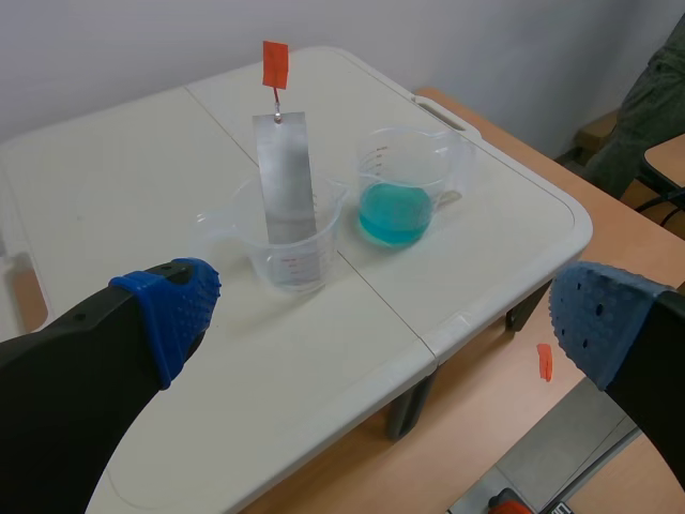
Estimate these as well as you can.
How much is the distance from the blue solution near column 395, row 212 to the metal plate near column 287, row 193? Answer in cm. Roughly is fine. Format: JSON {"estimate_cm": 11}
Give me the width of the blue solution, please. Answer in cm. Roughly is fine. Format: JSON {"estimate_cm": 7}
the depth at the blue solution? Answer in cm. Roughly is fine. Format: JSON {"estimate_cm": 41}
